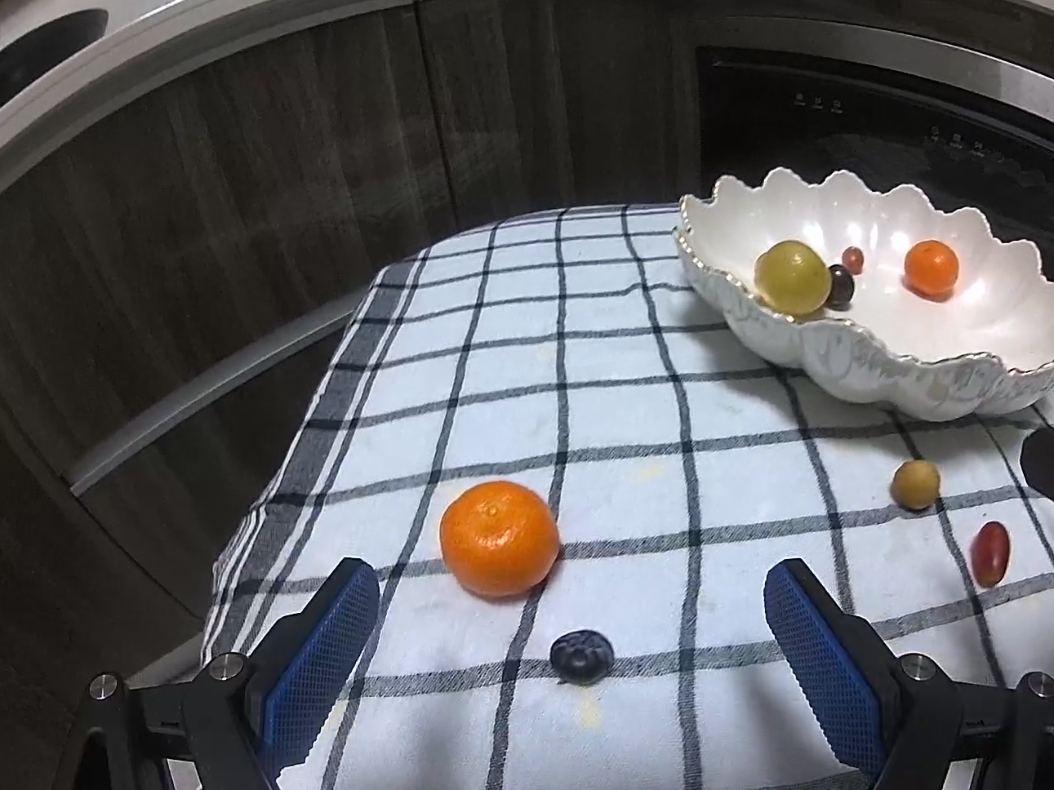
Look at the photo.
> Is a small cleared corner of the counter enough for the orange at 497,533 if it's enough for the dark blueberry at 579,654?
no
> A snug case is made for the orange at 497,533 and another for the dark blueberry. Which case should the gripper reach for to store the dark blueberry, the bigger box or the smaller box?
the smaller box
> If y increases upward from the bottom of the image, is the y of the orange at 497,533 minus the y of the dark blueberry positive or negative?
positive
